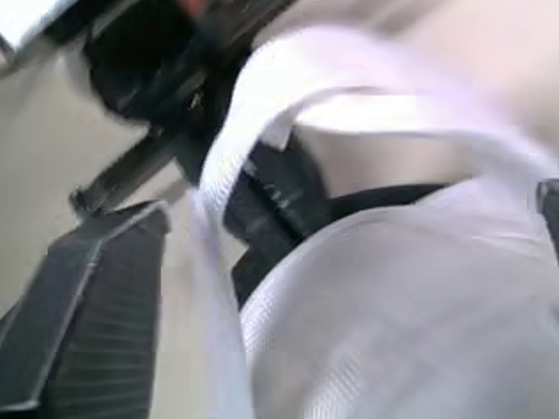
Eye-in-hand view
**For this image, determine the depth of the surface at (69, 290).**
Around 7.2 centimeters.

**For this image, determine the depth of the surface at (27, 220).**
Around 30.7 centimeters.

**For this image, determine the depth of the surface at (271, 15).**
Around 20.2 centimeters.

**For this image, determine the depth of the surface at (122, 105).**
Around 20.4 centimeters.

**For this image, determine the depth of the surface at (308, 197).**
Around 19.5 centimeters.

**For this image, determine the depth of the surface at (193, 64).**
Around 20.0 centimeters.

